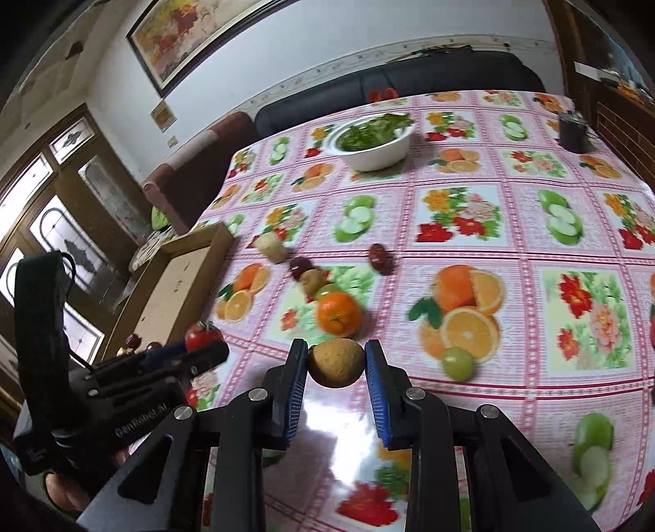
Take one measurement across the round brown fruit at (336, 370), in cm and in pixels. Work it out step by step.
Real size ≈ 2.4 cm
Edge pixels: (336, 338), (336, 388)
Apparent size = 388 - 338 = 50 px
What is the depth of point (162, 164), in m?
1.104
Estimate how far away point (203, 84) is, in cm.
138.1
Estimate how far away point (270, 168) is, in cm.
50.9
